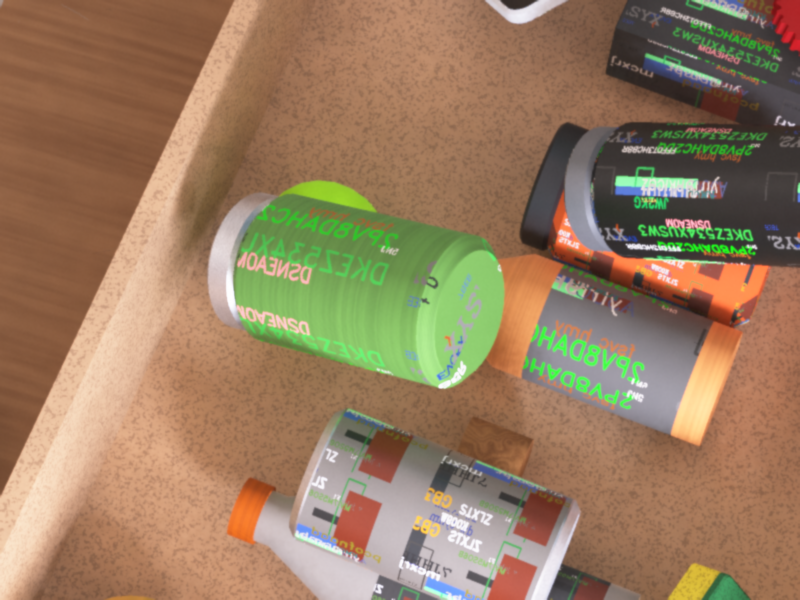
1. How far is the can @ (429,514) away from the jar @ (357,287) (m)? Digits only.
0.11
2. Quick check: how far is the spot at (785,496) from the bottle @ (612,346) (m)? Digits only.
0.12
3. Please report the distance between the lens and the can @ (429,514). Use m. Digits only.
1.37
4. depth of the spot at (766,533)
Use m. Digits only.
1.50
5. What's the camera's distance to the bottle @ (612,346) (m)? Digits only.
1.47
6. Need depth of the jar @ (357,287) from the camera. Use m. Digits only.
1.38
